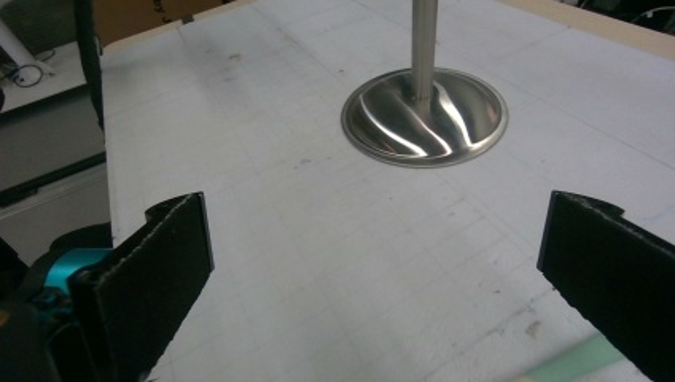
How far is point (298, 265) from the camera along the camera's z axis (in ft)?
0.753

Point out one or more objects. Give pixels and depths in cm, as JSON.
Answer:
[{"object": "green handle", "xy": [570, 362], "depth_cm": 16.7}]

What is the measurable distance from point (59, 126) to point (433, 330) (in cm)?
202.7

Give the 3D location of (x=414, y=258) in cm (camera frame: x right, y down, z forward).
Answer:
(4.9, 4.4, 22.0)

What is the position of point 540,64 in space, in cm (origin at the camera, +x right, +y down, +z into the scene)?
(20.3, -12.6, 34.3)

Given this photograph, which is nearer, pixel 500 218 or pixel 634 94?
pixel 500 218

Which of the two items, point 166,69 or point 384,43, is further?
point 166,69

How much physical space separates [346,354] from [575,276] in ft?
0.457

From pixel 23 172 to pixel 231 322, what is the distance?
1736mm

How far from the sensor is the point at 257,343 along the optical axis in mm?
199

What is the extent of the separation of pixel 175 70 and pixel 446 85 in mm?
341

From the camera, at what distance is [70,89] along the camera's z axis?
5.728ft

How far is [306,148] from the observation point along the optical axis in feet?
1.010

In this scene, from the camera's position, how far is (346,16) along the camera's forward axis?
484 millimetres

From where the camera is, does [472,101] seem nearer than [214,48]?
Yes

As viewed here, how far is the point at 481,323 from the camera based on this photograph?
18.8cm

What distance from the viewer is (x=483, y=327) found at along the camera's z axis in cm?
18.7

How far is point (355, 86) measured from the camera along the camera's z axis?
363 mm
